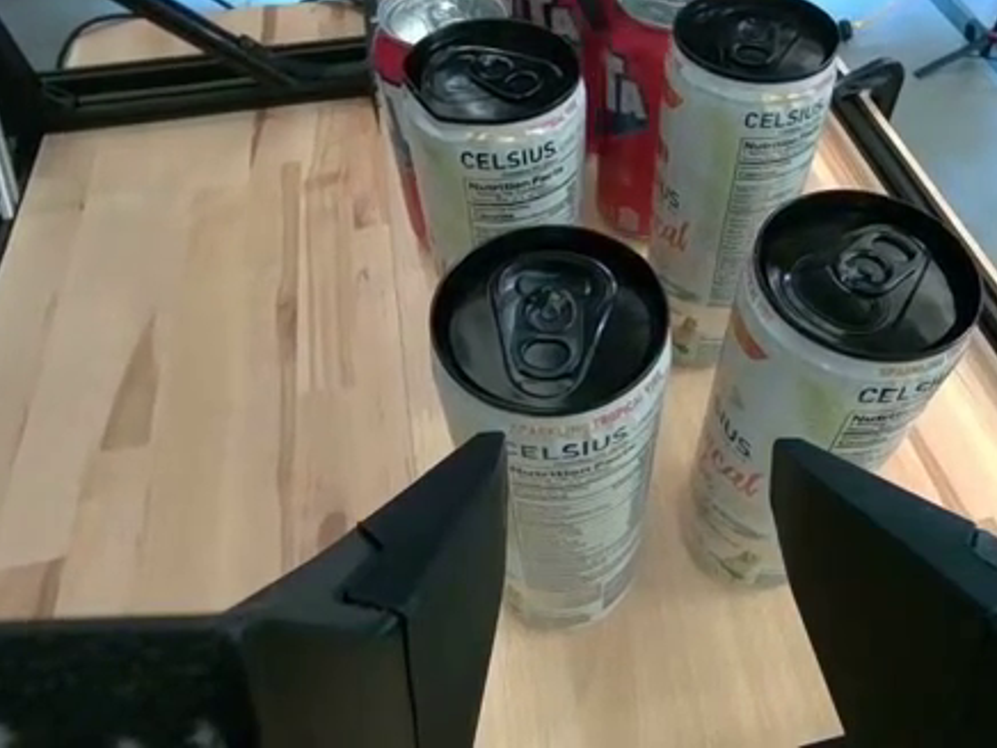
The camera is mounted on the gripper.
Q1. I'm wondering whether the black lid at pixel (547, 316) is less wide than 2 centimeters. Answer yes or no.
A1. No.

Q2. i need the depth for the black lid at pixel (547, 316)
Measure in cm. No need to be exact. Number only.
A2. 17

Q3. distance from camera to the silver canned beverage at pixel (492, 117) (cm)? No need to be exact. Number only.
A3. 22

